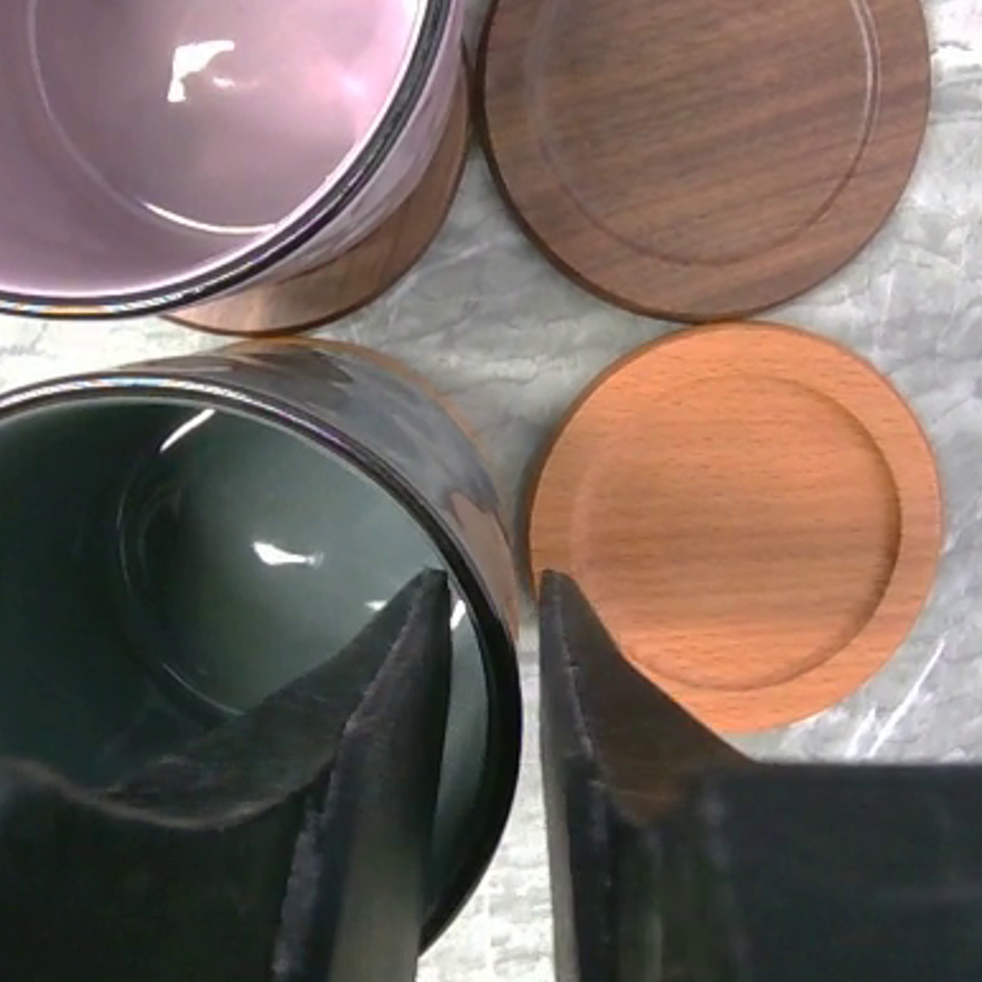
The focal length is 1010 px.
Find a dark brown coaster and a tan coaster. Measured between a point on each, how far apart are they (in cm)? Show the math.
Dark brown coaster: at (708, 77), depth ≈ 19.6 cm
Tan coaster: at (739, 497), depth ≈ 21.2 cm
Difference in the image plane ≈ 8.3 cm
Depth difference = 21.2 - 19.6 = 1.6 cm
Straight-line distance = √(difference in the image plane² + depth difference²) = √(8.3² + 1.6²) = 8.5 cm
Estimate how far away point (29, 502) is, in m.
0.16
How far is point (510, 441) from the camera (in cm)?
21.4
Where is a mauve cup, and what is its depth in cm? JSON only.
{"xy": [54, 90], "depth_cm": 18.1}
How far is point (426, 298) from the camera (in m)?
0.21
